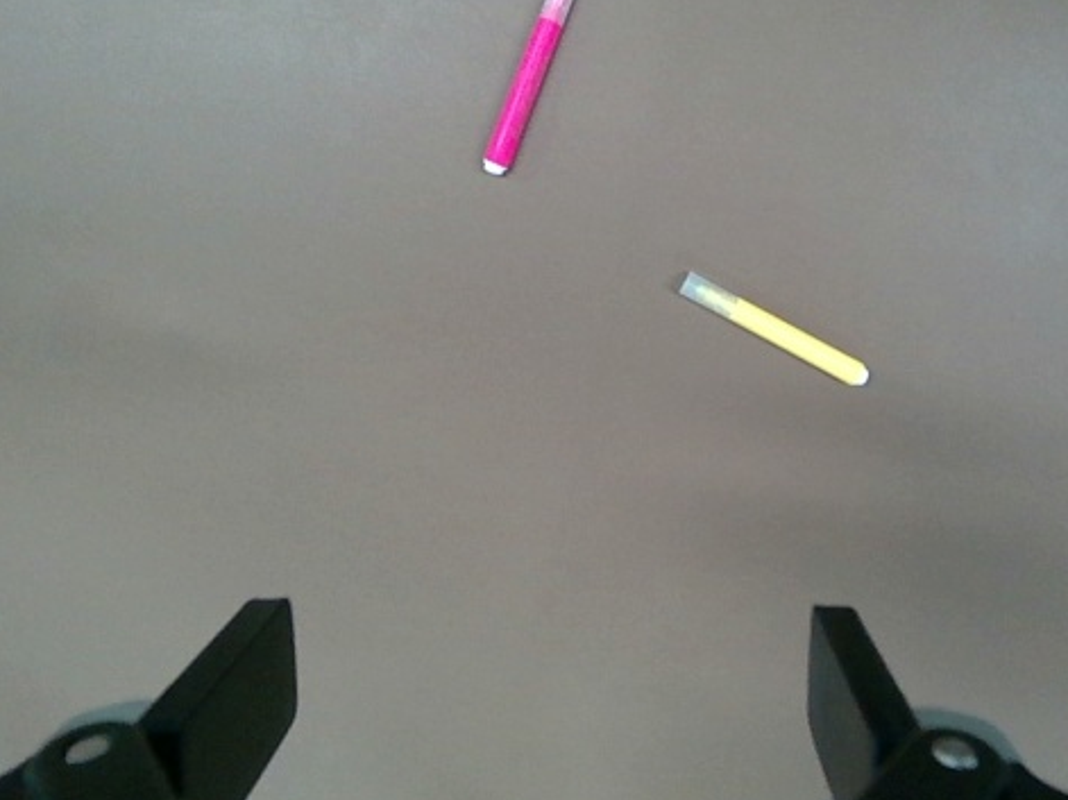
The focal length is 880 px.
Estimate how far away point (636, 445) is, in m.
0.580
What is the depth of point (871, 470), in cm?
58.2
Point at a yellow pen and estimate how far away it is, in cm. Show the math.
Pixel: (697, 291)
Edge pixels: (683, 281), (867, 380)
Size in the image = sqrt((867 - 683)**2 + (380 - 281)**2) = 209 px
Actual size ~ 13.5 cm
Depth = focal length * actual size / size in the image = 880 * 13.5 / 209 = 56.8 cm
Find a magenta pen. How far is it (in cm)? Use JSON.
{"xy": [547, 32], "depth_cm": 53.4}
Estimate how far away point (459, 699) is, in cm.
61.2
